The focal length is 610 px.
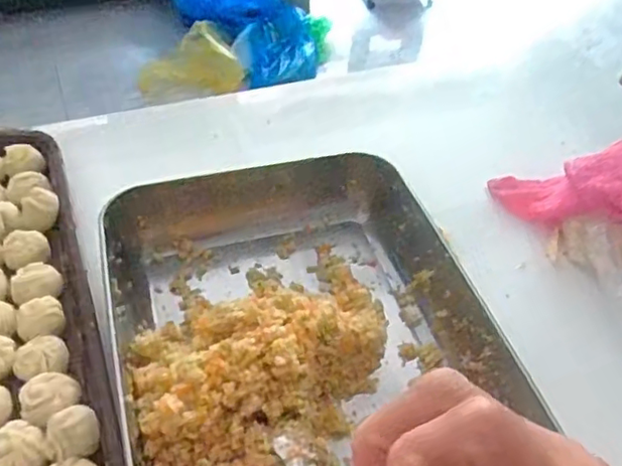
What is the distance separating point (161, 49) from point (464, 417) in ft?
6.044

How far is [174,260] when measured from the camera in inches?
16.03

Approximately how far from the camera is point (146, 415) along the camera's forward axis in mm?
300

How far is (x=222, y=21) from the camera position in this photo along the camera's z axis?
182.3 centimetres

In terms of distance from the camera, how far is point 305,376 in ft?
1.031

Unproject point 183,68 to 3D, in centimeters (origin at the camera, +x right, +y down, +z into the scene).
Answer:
(-37.0, -47.8, 177.2)

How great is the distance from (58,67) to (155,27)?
0.302 metres

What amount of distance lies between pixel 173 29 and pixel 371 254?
5.239ft

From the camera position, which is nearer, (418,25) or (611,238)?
(611,238)

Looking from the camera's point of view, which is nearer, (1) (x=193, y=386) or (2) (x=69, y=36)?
(1) (x=193, y=386)

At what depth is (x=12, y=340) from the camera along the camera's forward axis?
0.332 m

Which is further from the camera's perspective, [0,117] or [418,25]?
[418,25]

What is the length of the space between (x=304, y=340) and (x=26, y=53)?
1.729 m

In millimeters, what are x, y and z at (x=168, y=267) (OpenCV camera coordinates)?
(-94, 23, 403)

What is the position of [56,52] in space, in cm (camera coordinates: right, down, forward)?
(-73.1, -51.9, 175.8)

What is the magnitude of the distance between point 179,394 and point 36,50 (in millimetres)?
1725

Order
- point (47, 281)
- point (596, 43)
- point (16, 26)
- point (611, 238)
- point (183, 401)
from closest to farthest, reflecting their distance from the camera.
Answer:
point (183, 401)
point (47, 281)
point (611, 238)
point (16, 26)
point (596, 43)

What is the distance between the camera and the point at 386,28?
241.0 cm

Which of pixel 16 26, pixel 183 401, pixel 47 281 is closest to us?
pixel 183 401

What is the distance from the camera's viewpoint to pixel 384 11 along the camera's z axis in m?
2.355

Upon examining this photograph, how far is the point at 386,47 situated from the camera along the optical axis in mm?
2461

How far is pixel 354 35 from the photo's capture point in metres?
2.430

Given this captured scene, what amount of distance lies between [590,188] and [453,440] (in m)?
0.302
